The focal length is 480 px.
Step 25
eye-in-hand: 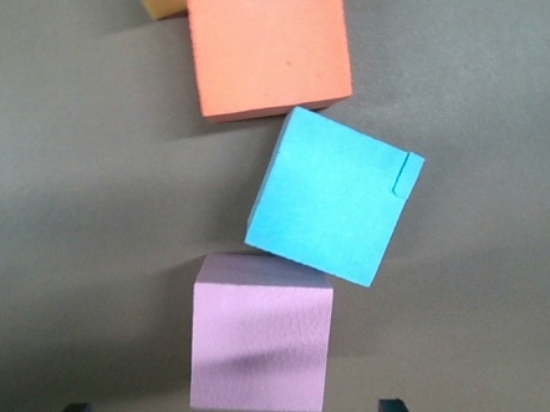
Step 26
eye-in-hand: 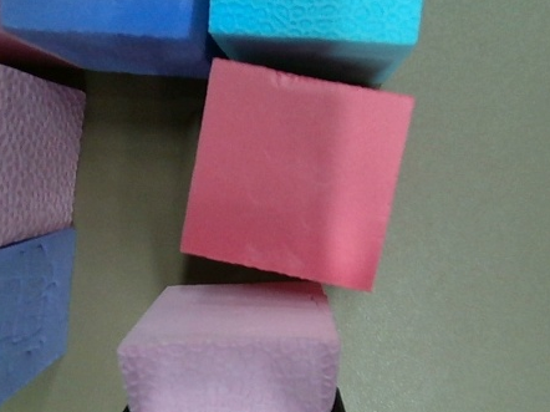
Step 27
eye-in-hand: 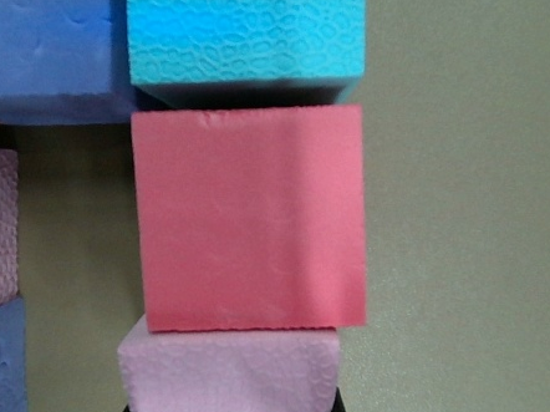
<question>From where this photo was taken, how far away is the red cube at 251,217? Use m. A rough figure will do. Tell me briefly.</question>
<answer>Close to 0.13 meters.</answer>
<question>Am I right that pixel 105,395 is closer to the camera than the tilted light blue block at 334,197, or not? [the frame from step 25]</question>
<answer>No</answer>
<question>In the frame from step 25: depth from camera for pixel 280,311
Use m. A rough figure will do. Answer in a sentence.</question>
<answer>The camera is 0.21 meters from pixel 280,311.</answer>
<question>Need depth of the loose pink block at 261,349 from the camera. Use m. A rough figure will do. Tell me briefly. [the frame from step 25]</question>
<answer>Depth: 0.21 meters.</answer>
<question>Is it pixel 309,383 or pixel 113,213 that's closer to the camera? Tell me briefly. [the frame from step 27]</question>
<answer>Looks like pixel 309,383.</answer>
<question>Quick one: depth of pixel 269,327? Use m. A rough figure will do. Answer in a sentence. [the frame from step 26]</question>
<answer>Its depth is about 0.12 meters.</answer>
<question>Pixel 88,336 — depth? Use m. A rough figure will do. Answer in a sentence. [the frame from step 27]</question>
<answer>That's 0.19 meters.</answer>
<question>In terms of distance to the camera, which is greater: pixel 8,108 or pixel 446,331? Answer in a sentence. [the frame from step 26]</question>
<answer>The more distant is pixel 446,331.</answer>
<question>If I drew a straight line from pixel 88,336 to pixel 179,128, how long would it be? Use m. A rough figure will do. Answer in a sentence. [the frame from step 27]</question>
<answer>That's roughly 0.11 meters.</answer>
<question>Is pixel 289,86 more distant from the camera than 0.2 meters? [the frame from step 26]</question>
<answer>No</answer>
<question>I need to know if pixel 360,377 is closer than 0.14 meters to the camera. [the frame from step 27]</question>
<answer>No</answer>
